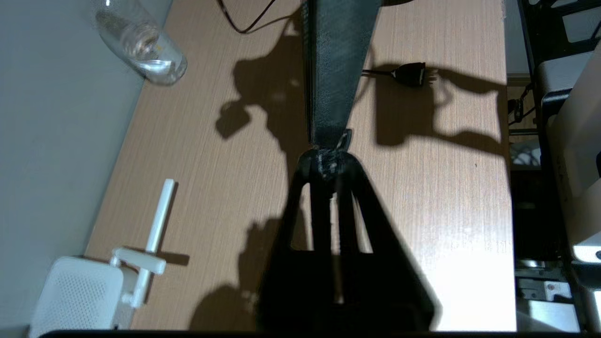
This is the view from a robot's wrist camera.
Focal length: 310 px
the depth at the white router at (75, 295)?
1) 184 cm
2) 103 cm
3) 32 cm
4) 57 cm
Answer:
3
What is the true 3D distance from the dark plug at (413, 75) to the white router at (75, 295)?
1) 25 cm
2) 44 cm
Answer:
2
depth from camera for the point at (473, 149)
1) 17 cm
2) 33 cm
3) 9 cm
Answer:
2
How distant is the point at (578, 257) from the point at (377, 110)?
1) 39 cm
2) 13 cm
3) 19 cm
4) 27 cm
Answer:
4
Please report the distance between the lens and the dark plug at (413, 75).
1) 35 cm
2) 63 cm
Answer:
1
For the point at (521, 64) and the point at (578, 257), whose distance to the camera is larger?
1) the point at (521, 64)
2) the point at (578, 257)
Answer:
1
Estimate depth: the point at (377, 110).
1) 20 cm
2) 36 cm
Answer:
2
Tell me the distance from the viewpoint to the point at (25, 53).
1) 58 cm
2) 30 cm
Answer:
2
